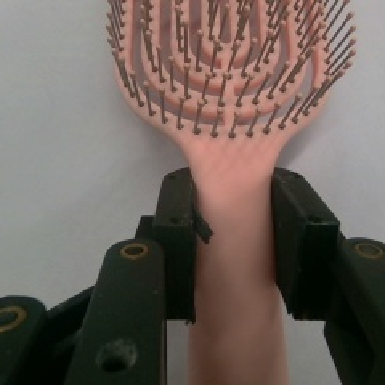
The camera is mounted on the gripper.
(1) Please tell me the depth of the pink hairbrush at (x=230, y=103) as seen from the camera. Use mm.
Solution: 86 mm
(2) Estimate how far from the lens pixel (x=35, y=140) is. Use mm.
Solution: 128 mm
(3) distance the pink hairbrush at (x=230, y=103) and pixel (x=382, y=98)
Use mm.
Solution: 80 mm
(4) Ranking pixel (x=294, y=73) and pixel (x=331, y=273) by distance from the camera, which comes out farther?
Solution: pixel (x=294, y=73)
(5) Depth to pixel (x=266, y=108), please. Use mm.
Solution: 89 mm
